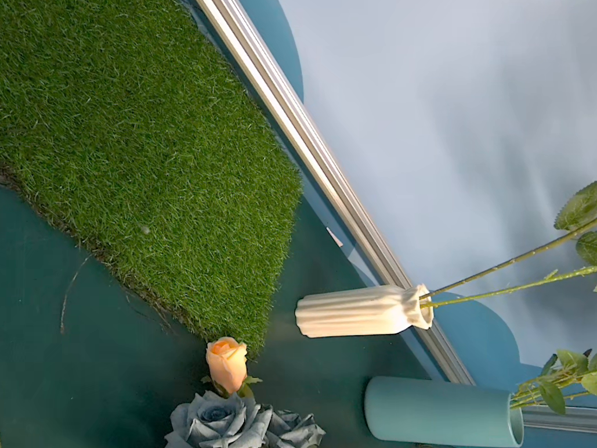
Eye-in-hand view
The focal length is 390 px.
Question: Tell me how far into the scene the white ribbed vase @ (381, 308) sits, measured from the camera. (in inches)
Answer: 18.8

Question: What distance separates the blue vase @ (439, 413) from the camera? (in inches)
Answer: 22.4

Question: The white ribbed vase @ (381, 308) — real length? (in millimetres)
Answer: 171

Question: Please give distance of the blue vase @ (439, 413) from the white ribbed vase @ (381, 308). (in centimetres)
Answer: 21.9

